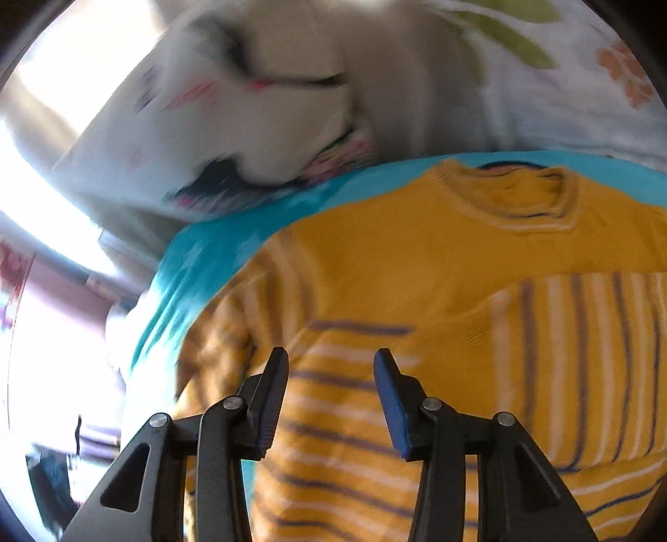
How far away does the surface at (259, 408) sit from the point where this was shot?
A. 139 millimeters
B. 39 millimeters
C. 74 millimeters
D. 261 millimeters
C

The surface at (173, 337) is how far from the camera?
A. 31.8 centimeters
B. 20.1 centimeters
A

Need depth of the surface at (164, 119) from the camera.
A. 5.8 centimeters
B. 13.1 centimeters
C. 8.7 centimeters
B

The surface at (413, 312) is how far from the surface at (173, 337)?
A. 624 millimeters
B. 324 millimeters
B

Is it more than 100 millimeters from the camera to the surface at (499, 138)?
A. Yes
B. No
A

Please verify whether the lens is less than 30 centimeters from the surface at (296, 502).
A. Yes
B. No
A

